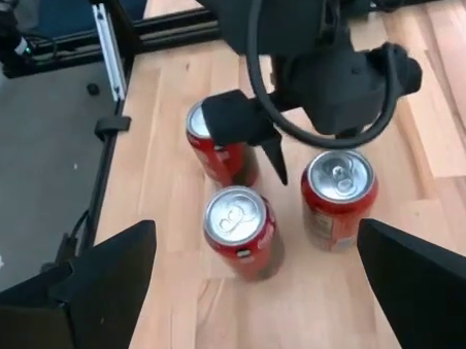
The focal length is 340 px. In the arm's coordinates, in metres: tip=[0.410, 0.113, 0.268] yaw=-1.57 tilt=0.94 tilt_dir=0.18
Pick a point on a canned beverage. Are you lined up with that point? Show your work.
Canned beverage: pixel (242, 234)
Going straight down, the gripper lands at: (304, 332)
Gap right in the image ≈ -0.036 m
Gap up in the image ≈ 0.062 m
Image right, in the arm's axes = (cos(yaw), sin(yaw)) = (cos(-1.57), sin(-1.57)) = (0.001, -1.000)
Image up, in the arm's axes = (-sin(yaw), cos(yaw)) = (1.000, 0.001)
Move = gap right × image right + gap up × image up = -0.036 × (0.001, -1.000) + 0.062 × (1.000, 0.001) = (0.062, 0.036) m
Goal = tip + move = (0.410, 0.113) + (0.062, 0.036) = (0.472, 0.149) m
Length of the move = √(0.062² + 0.036²) = 0.072 m
Lined up (within 0.02 m)? 0.072 ≥ 0.02, so no
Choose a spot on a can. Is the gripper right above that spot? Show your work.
Can: pixel (228, 161)
Going straight down, the gripper lands at: (304, 332)
Gap right in the image ≈ -0.058 m
Gap up in the image ≈ 0.162 m
Image right, in the arm's axes = (cos(yaw), sin(yaw)) = (cos(-1.57), sin(-1.57)) = (0.001, -1.000)
Image up, in the arm's axes = (-sin(yaw), cos(yaw)) = (1.000, 0.001)
Move = gap right × image right + gap up × image up = -0.058 × (0.001, -1.000) + 0.162 × (1.000, 0.001) = (0.162, 0.058) m
Goal = tip + move = (0.410, 0.113) + (0.162, 0.058) = (0.572, 0.171) m
Length of the move = √(0.162² + 0.058²) = 0.172 m
Lined up (within 0.02 m)? 0.172 ≥ 0.02, so no
